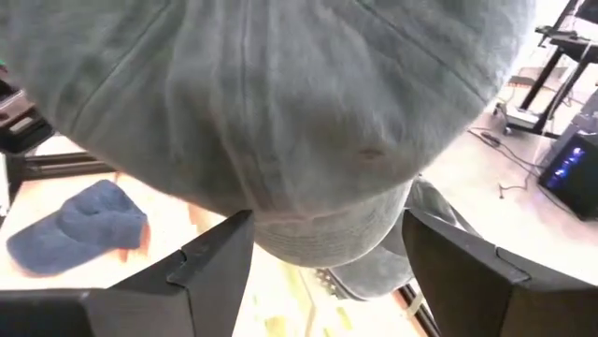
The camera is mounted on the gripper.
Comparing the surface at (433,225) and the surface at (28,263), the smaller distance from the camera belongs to the surface at (433,225).
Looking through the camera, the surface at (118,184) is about 73.1 centimeters away.
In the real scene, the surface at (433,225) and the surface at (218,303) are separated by 6.3 centimeters, point to point.
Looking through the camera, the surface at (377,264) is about 42.2 centimeters away.
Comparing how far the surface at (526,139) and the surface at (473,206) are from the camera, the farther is the surface at (526,139).
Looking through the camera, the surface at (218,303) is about 7.2 centimeters away.
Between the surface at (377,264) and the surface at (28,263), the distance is 59.4 centimeters.
